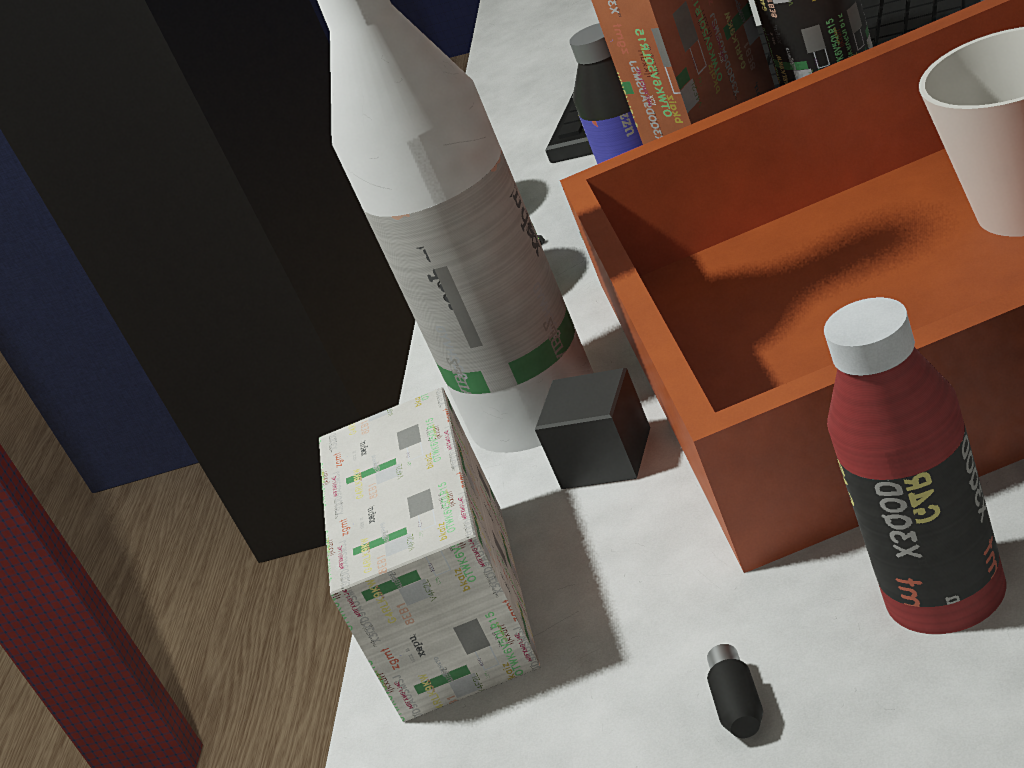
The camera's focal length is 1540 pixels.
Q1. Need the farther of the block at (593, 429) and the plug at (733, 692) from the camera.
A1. The block, by depth.

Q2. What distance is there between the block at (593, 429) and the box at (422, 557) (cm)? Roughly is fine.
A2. ~14cm

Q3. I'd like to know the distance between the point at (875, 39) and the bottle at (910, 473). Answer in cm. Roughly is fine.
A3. It comes to 56cm.

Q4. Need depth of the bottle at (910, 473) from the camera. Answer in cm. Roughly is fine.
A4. That's 56cm.

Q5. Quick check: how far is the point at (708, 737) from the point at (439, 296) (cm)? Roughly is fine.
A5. 27cm

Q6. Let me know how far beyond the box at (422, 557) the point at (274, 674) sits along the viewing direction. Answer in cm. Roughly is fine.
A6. Close to 165cm.

